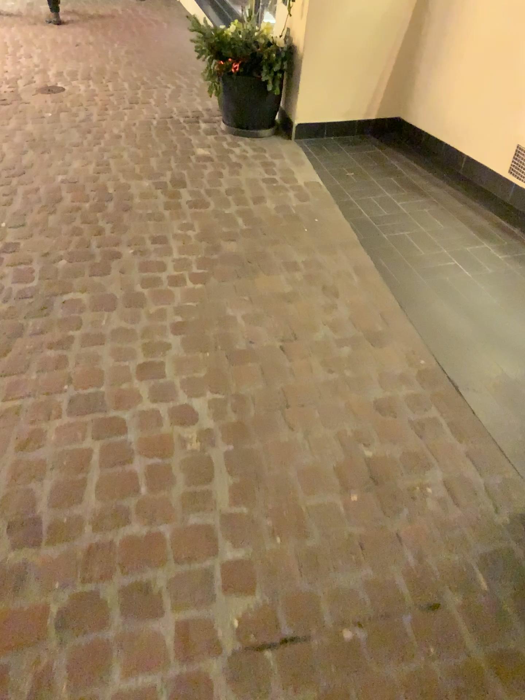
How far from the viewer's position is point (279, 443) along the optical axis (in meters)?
1.64

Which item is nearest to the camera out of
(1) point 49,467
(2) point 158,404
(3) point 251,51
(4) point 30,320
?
(1) point 49,467

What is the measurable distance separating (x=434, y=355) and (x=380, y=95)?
2284 mm

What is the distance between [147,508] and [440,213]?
83.7 inches

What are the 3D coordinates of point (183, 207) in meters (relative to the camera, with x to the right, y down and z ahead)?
(-0.38, -0.65, 2.80)

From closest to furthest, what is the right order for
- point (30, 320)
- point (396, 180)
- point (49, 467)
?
1. point (49, 467)
2. point (30, 320)
3. point (396, 180)

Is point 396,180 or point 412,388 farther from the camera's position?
point 396,180

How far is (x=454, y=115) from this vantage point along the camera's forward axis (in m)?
3.22

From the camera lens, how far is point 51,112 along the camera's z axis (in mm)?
3816

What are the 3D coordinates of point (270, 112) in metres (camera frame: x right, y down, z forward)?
(0.06, -1.44, 3.65)

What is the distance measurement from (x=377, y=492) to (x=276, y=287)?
1.02 metres

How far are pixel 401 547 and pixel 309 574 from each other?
242mm

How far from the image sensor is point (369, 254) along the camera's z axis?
8.37 ft

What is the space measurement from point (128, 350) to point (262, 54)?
235cm

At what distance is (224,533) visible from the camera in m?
1.40

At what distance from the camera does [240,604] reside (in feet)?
4.15

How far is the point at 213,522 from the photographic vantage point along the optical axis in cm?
142

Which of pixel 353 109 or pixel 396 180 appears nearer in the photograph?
pixel 396 180

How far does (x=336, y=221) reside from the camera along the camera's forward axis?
9.16 ft

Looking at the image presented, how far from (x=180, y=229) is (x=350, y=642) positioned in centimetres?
189

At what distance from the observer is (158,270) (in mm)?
2334

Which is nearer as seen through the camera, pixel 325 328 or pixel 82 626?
pixel 82 626

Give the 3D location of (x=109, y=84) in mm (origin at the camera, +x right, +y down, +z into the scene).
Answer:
(-1151, -1951, 4410)
